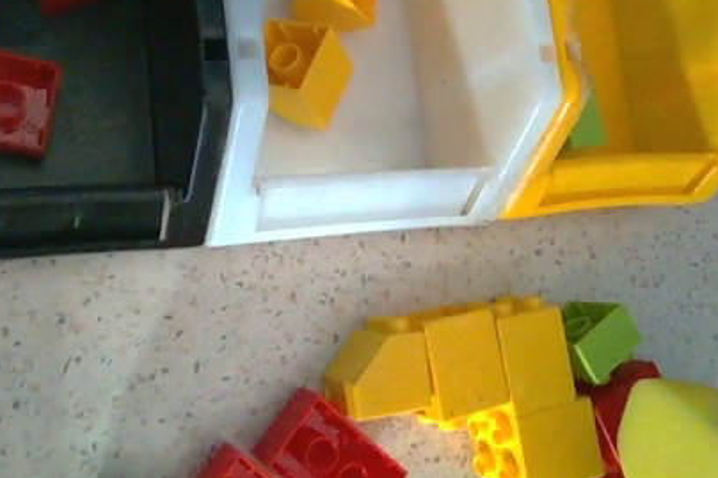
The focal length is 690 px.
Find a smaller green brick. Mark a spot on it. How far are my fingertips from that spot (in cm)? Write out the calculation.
Where the fingertips would meet: pixel (277, 413), depth ~ 9.3 cm
Smaller green brick: pixel (601, 333), depth ~ 29.0 cm
Ahead = object depth - fingertip depth = 29.0 - 9.3 = 19.7 cm
Right of the fingertips ~ 13.9 cm
Down from the fingertips ~ 3.9 cm
Distance = sqrt(ahead**2 + right**2 + down**2) = sqrt(19.7**2 + 13.9**2 + 3.9**2) = 24.4 cm
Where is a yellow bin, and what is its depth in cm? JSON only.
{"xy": [672, 34], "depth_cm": 32.4}
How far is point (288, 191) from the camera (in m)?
0.240
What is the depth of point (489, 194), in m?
0.268
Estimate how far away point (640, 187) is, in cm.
30.0
